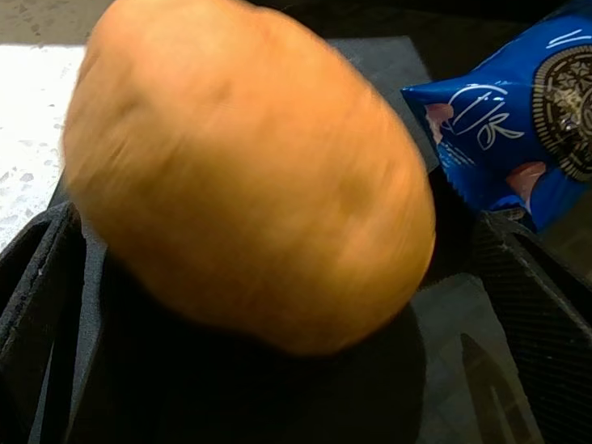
| depth of the blue biscuit packet at 565,112 | 14.0 centimeters |
| farther of the point at 433,54 and the point at 205,122 | the point at 433,54 |
| measured depth of the point at 73,432 | 11.6 centimeters |
| depth reading for the point at 11,59 | 19.1 centimeters |
| additional distance the point at 483,115 beyond the point at 264,247 | 4.4 centimeters |
| the blue biscuit packet at 565,112 to the point at 264,247 dist | 9.1 centimeters |
| camera range to the point at 389,66 | 20.1 centimeters |
